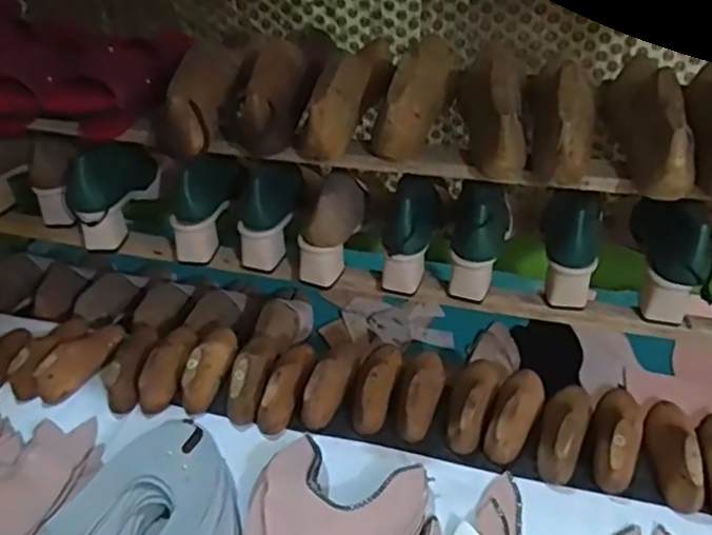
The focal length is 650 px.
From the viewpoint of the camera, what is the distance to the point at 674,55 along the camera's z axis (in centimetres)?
88.6

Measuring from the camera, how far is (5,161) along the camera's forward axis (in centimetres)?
104.6

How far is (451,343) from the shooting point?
1.08m

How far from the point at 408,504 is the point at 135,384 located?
1.244ft

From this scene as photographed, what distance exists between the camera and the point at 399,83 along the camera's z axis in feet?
2.19

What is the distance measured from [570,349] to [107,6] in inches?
36.72

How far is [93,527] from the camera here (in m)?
0.66

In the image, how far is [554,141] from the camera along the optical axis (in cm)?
61.1

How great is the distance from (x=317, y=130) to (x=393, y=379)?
13.08 inches

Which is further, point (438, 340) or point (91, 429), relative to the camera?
point (438, 340)

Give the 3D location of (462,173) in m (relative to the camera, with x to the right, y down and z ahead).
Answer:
(0.114, -0.100, 0.690)

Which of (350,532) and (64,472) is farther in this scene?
(64,472)

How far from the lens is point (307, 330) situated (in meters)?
1.08

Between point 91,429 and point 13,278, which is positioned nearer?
point 91,429

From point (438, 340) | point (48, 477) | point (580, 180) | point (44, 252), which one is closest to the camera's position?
point (580, 180)

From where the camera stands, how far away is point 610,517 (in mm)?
693

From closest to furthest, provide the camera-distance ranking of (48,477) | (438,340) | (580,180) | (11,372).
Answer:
(580,180), (48,477), (11,372), (438,340)

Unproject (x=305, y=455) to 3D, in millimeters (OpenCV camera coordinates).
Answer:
(-56, 210, 725)

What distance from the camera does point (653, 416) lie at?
0.77 meters

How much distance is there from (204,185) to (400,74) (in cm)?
30.2

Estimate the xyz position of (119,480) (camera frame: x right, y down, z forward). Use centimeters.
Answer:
(-25.0, 22.5, 68.6)

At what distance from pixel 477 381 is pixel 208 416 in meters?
0.34

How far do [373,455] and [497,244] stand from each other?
0.29m
